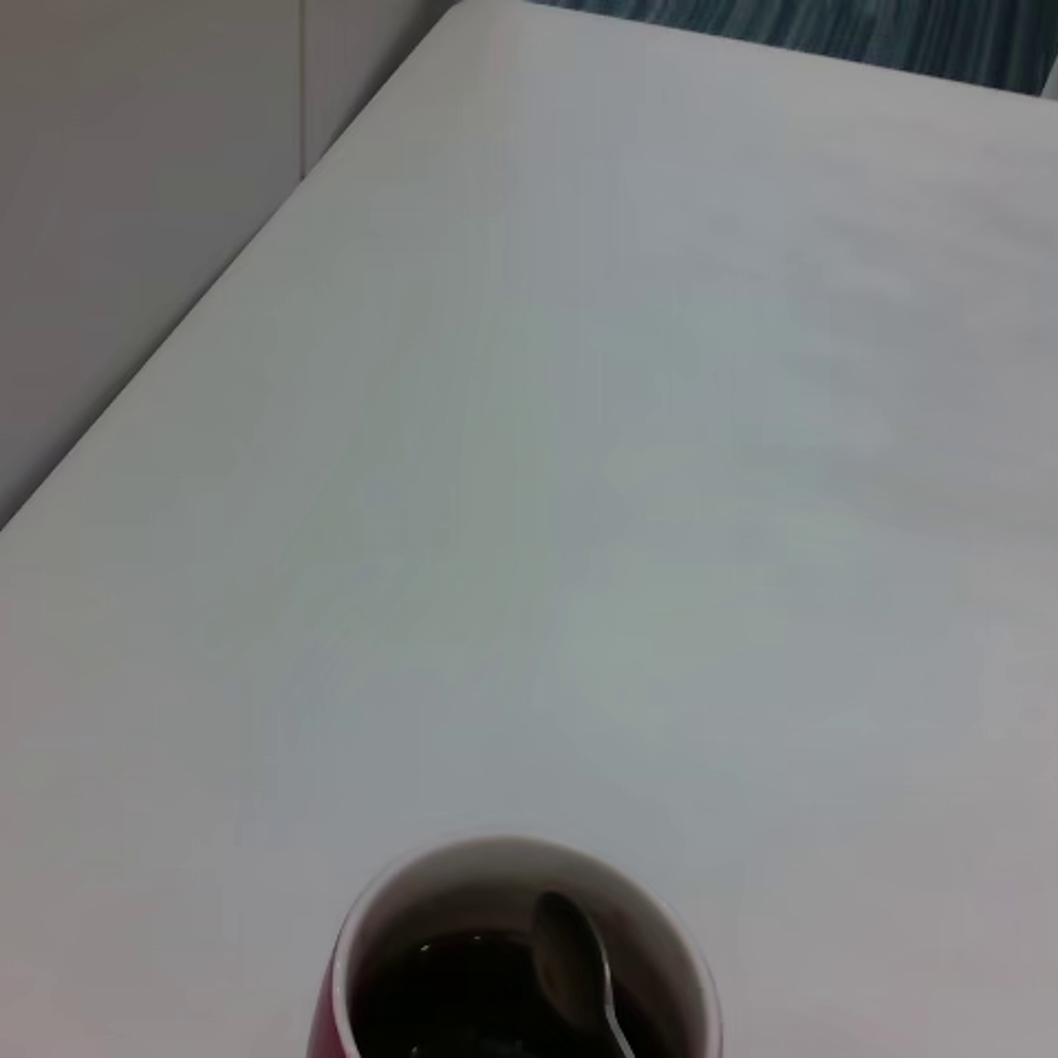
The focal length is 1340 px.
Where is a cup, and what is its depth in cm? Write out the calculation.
Pixel: (360, 955)
Edges: (336, 947), (686, 947)
Span in pixels = 686 - 336 = 350 px
True span ≈ 7.5 cm
Distance = focal length × true span / span in pixels = 1340 × 7.5 / 350 = 28.7 cm
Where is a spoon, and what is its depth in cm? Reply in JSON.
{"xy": [574, 962], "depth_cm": 30.8}
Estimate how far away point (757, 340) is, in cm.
55.9
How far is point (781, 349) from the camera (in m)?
0.55
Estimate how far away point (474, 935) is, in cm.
32.5
